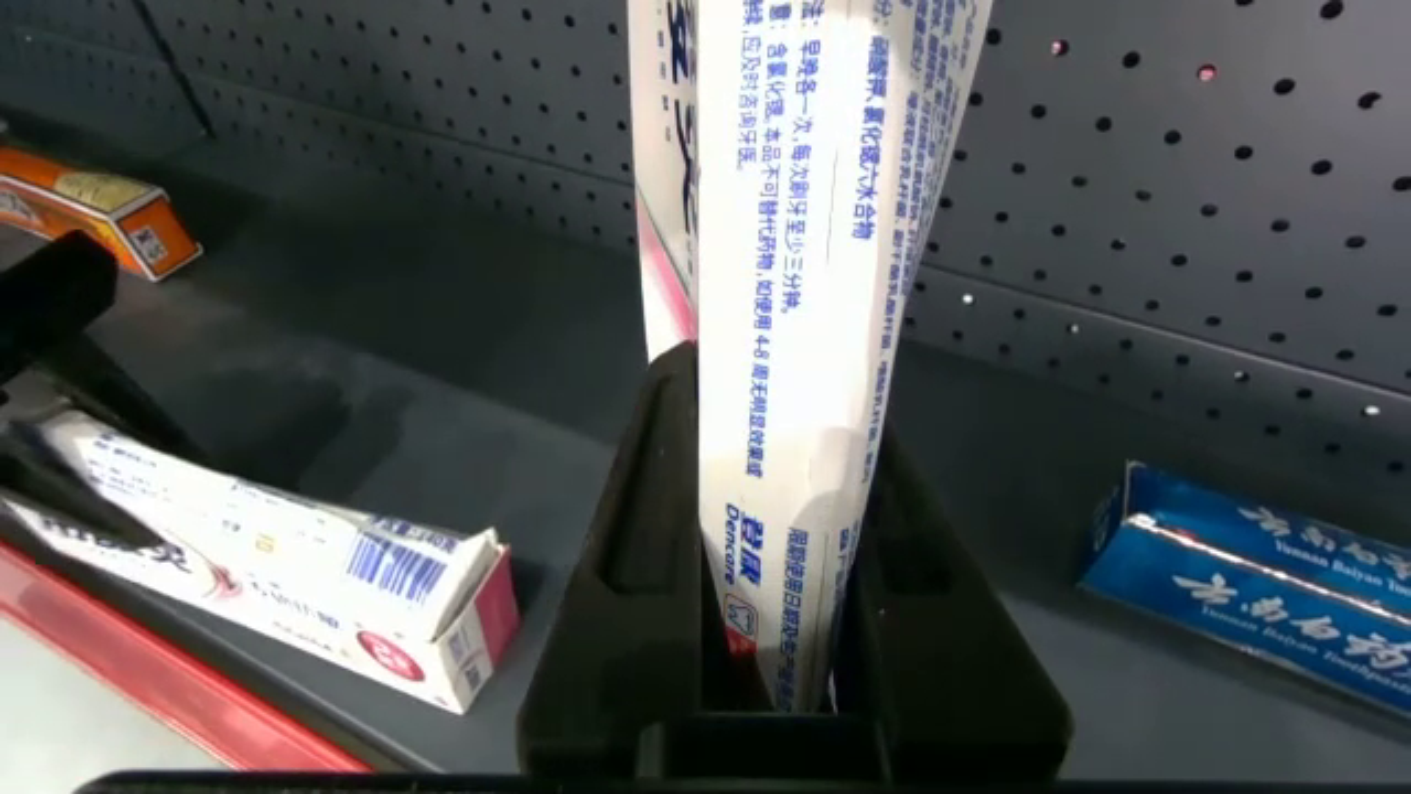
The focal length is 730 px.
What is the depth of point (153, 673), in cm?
32.0
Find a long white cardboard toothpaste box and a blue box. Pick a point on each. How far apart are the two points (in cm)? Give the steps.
Long white cardboard toothpaste box: at (296, 585), depth: about 25.6 cm
Blue box: at (1271, 581), depth: about 27.0 cm
Gap in the image plane: about 35.6 cm
Depth gap = 27.0 - 25.6 = 1.4 cm
Distance = sqrt(gap in the image plane^2 + depth gap^2) = sqrt(35.6^2 + 1.4^2) = 35.6 cm
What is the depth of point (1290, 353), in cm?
33.1
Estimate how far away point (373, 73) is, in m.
0.45
